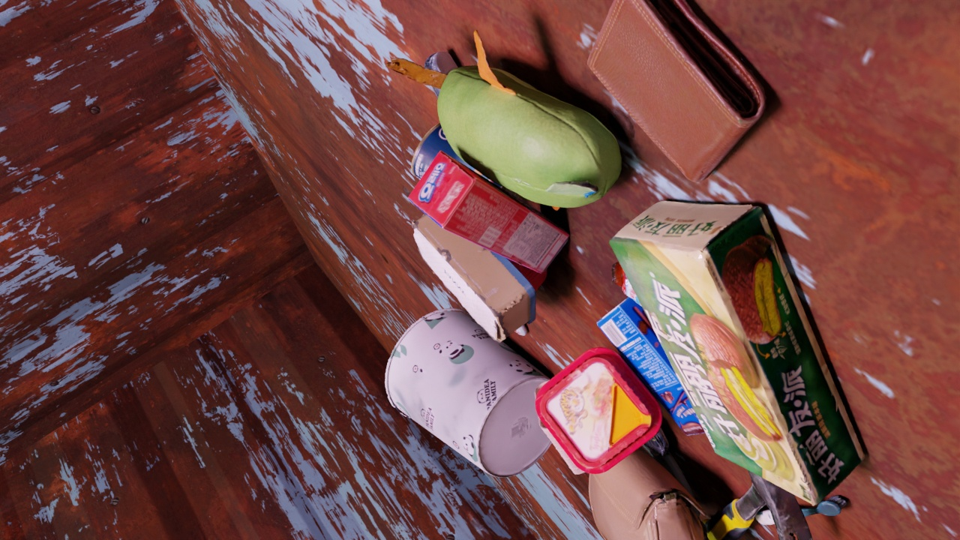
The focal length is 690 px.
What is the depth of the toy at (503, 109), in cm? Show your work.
Edge pixels: (395, 58), (596, 200)
Actual size ≈ 22.3 cm
Size in the image = sqrt((596 - 395)^2 + (200 - 58)^2) = 246 px
Depth = focal length * actual size / size in the image = 690 * 22.3 / 246 = 62.5 cm
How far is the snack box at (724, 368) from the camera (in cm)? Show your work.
Edge pixels: (664, 201), (816, 505)
Actual size ≈ 26.8 cm
Size in the image = sqrt((816 - 664)^2 + (505 - 201)^2) = 340 px
Depth = focal length * actual size / size in the image = 690 * 26.8 / 340 = 54.4 cm
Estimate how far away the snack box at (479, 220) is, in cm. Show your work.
Edge pixels: (421, 174), (552, 260)
Actual size ≈ 15.9 cm
Size in the image = sqrt((552 - 421)^2 + (260 - 174)^2) = 157 px
Depth = focal length * actual size / size in the image = 690 * 15.9 / 157 = 69.9 cm
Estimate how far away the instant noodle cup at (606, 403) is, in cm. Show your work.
Edge pixels: (552, 442), (638, 376)
Actual size ≈ 12.6 cm
Size in the image = sqrt((638 - 552)^2 + (442 - 376)^2) = 108 px
Depth = focal length * actual size / size in the image = 690 * 12.6 / 108 = 80.5 cm
